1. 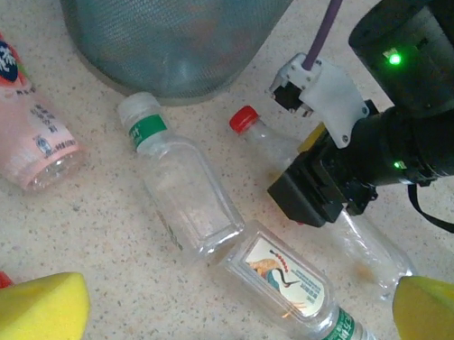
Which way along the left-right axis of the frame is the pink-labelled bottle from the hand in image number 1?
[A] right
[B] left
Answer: B
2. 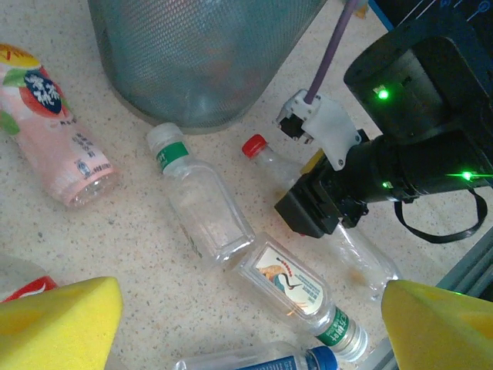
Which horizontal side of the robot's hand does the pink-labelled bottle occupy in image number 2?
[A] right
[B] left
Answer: B
